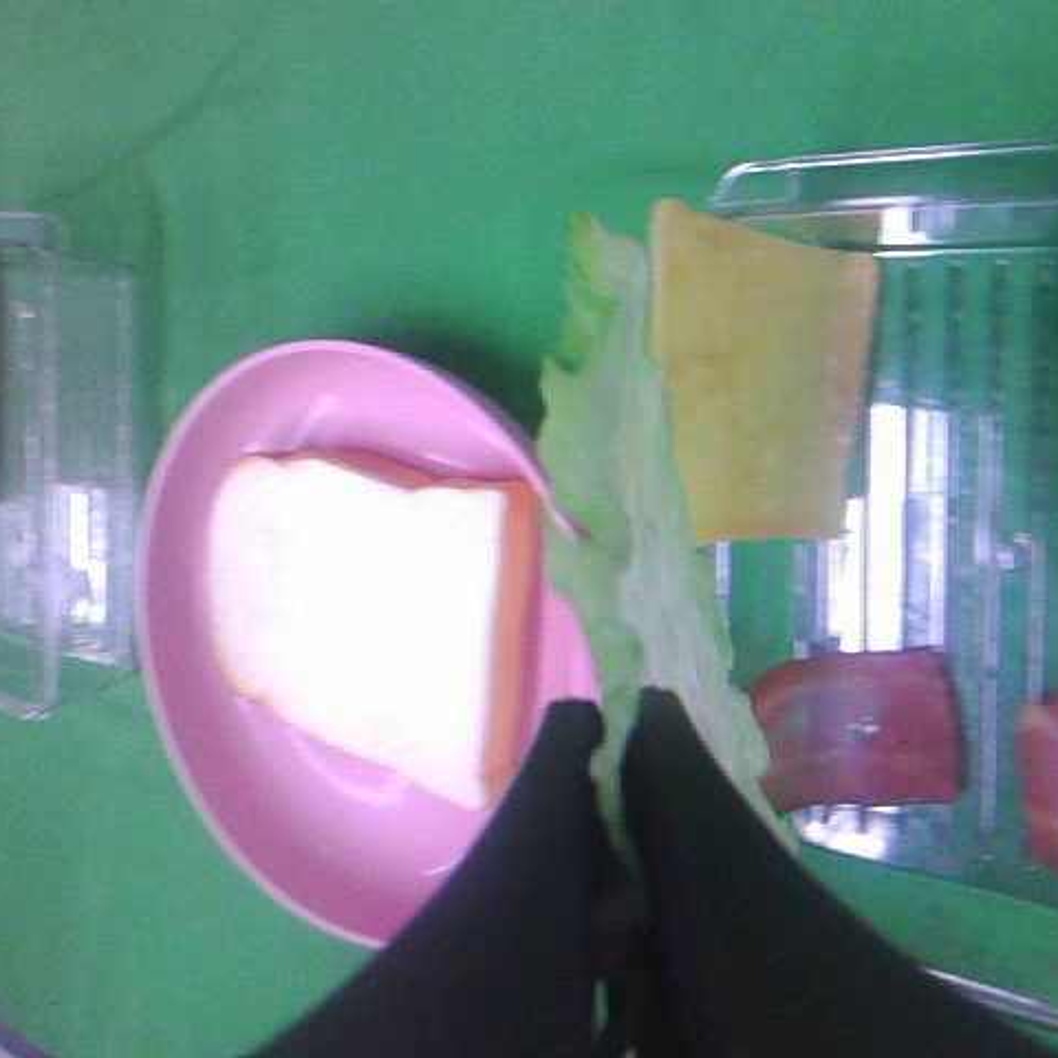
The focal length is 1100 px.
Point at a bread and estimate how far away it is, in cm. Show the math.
Position in the image: (373, 583)
Endpoints: (353, 754), (383, 460)
Span in the image = sqrt((383 - 353)^2 + (754 - 460)^2) = 296 px
Actual span ≈ 10.1 cm
Depth = focal length * actual span / span in the image = 1100 * 10.1 / 296 = 37.5 cm
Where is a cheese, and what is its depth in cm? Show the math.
Position in the image: (759, 320)
Endpoints: (764, 232), (764, 536)
Span in the image = 536 - 232 = 304 px
Actual span ≈ 7.8 cm
Depth = focal length * actual span / span in the image = 1100 * 7.8 / 304 = 28.2 cm
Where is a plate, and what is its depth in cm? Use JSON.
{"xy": [333, 832], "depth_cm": 41.2}
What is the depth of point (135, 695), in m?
0.478
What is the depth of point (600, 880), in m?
0.099
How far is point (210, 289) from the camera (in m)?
0.438
